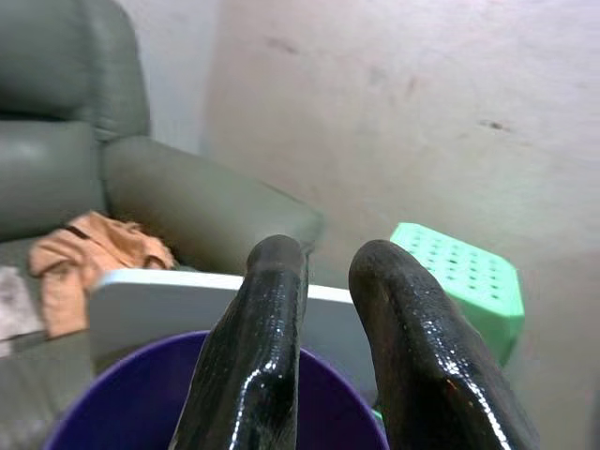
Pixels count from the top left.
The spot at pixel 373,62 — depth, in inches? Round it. Depth: 40 inches.
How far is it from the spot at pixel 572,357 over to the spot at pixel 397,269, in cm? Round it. That's roughly 101 centimetres.
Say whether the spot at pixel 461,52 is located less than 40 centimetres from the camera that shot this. No.
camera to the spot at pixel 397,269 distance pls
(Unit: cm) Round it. It's about 8 centimetres away.
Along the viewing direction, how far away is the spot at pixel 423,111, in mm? Estimated at 948 millimetres.
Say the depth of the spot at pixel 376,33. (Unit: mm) I'd say 992 millimetres.
